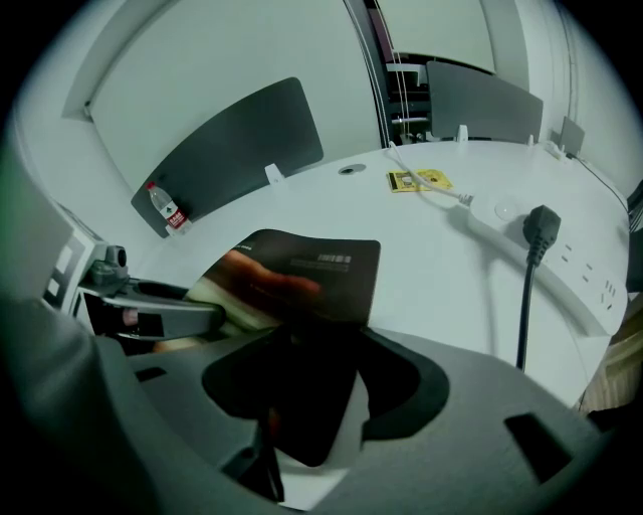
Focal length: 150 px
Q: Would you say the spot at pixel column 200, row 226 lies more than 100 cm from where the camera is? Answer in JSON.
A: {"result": false}
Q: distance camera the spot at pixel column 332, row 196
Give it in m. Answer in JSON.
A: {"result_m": 0.262}
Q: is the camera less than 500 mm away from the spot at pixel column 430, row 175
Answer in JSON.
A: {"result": true}
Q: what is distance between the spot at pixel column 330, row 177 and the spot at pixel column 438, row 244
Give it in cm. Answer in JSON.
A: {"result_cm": 27.8}
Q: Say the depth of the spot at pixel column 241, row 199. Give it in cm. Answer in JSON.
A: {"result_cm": 44.0}
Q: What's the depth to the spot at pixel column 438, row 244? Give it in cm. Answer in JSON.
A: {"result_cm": 13.4}
